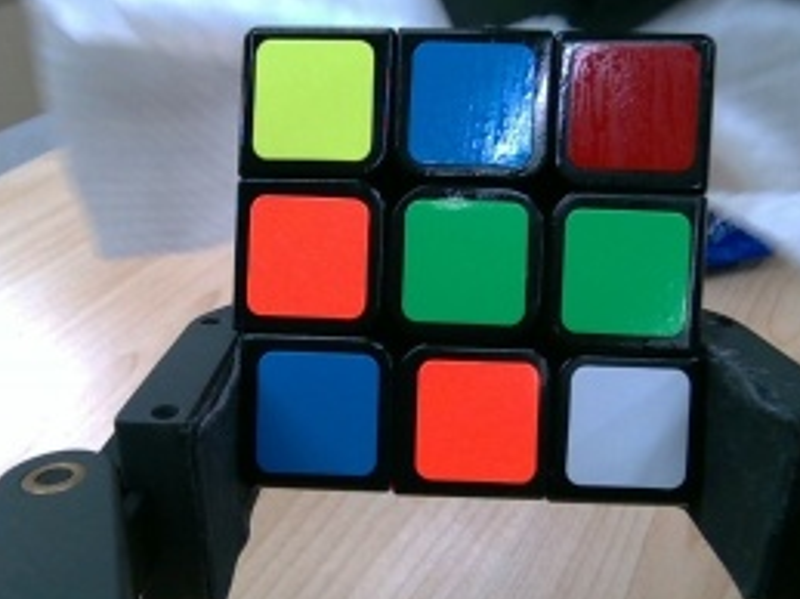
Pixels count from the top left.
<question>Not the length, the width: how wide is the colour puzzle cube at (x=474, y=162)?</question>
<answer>Around 59 mm</answer>
